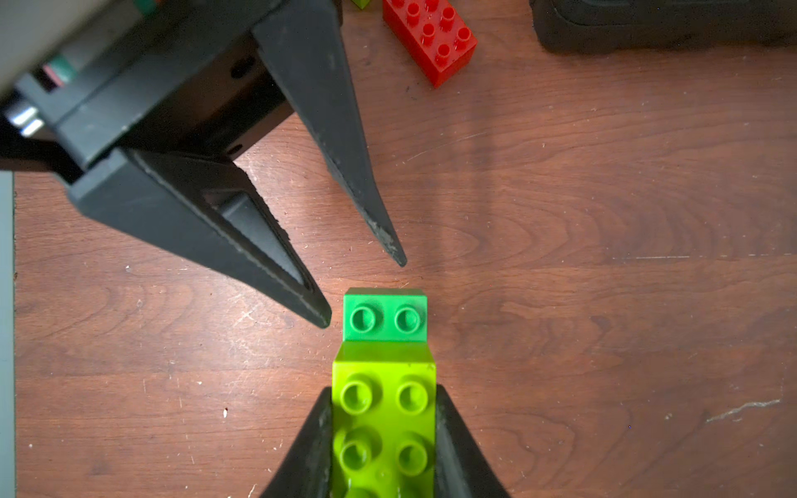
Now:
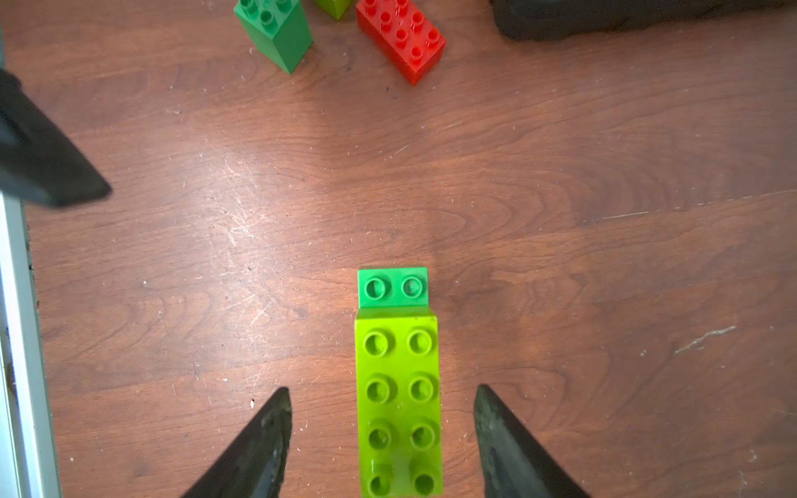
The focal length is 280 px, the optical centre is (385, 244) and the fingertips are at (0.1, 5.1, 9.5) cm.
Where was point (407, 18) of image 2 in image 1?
[436, 12]
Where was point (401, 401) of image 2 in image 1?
[386, 467]
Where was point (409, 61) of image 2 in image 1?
[435, 61]
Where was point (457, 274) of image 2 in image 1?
[463, 299]
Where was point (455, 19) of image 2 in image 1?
[489, 20]
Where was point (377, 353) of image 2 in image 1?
[358, 408]
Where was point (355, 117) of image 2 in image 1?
[368, 115]
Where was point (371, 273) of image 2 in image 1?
[360, 299]
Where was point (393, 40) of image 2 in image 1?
[419, 35]
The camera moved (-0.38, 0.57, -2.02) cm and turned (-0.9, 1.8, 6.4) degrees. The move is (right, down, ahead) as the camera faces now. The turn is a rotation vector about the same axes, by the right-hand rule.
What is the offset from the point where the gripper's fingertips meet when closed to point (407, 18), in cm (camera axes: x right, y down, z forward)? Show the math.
In image 1: (436, 12)
Lens distortion: small
Corrected for the turn = (436, 12) rotated by (0.9, -1.8, -6.4) degrees = (401, 2)
Shift in y = 2 - 18 = -16 px
Pixels from centre = 2 - 244 = -242 px
Depth = (focal length * move down - pixels from centre * move ahead) / shift = (280 * 0.57 - (-242) * (-2.02)) / (-16) = (159.6 - 488.84) / (-16) = -329.24 / (-16) = 20.6 cm
Right of the camera ~ 1.6 cm
Down from the camera ~ -15.6 cm
Offset = (right, down, depth) - fingertips = (1.6, -15.6, 20.6) - (0.1, 5.1, 9.5) = (1.5, -20.7, 11.1) cm
Would closing now pinch that exact spot? no
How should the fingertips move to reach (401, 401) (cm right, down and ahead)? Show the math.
In image 1: (386, 467)
Lens distortion: small
Corrected for the turn = (386, 467) rotated by (0.9, -1.8, -6.4) degrees = (402, 459)
Shift in y = 459 - 401 = 58 px
Pixels from centre = 459 - 244 = 215 px
Depth = (focal length * move down - pixels from centre * move ahead) / shift = (280 * 0.57 - 215 * (-2.02)) / 58 = (159.6 - (-434.3)) / 58 = 593.9 / 58 = 10.2 cm
Right of the camera ~ 0.6 cm
Down from the camera ~ 5.3 cm
Offset = (right, down, depth) - fingertips = (0.6, 5.3, 10.2) - (0.1, 5.1, 9.5) = (0.5, 0.2, 0.7) cm
Would closing now pinch that exact spot? yes
